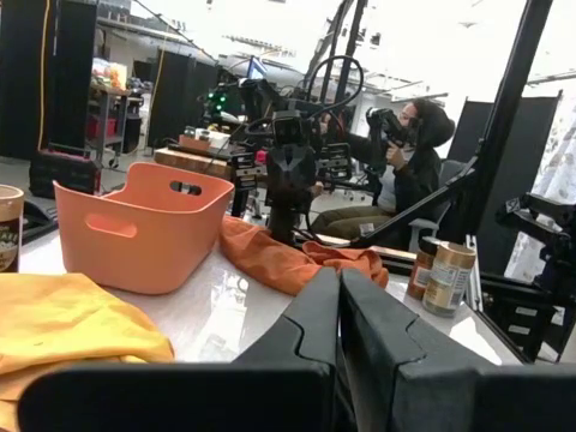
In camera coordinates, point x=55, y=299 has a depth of 38.8cm.
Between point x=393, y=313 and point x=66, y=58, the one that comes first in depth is point x=393, y=313.
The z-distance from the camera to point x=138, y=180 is 70.0cm.
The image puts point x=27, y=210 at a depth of 61.0cm.
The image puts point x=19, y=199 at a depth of 43.3cm.
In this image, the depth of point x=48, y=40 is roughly 359.8cm.
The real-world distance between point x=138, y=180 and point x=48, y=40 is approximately 378.5cm.
